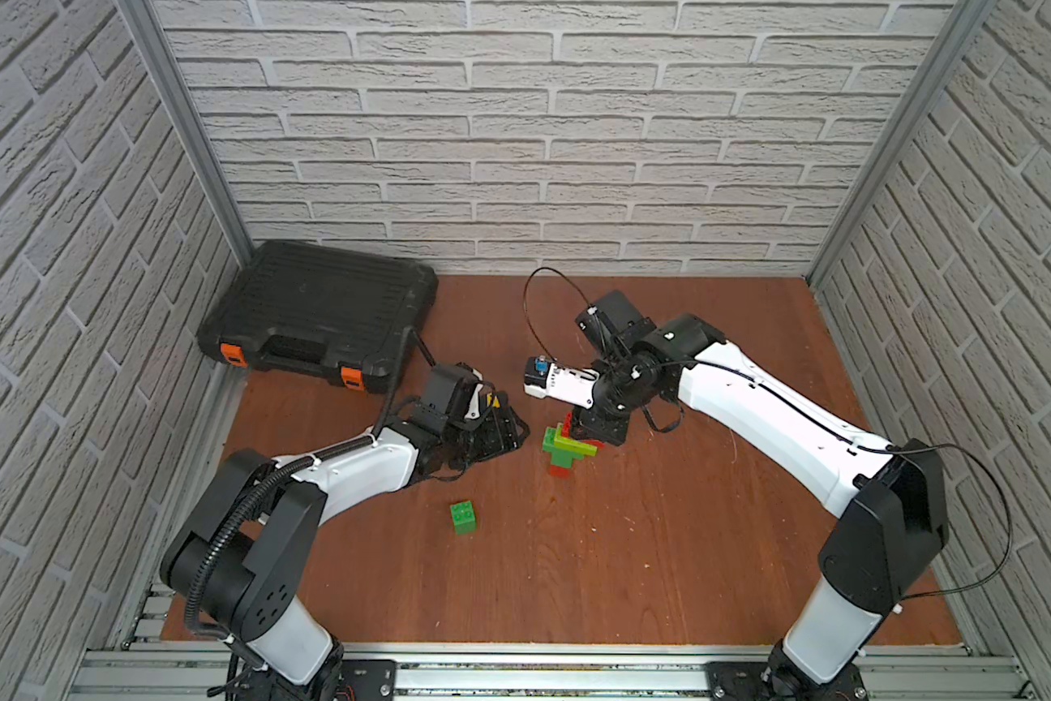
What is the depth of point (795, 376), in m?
1.087
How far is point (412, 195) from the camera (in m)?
1.124
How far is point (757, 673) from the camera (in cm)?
76.7
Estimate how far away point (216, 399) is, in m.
1.091
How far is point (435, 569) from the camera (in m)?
0.855
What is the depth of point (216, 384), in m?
1.107
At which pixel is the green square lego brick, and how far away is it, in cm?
(463, 513), 87.4 cm
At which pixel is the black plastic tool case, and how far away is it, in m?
(347, 318), 1.075 m
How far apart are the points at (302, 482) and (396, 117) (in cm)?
70.9
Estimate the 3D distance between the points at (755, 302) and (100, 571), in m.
1.216
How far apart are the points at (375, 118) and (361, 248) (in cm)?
30.0
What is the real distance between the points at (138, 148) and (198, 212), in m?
0.191
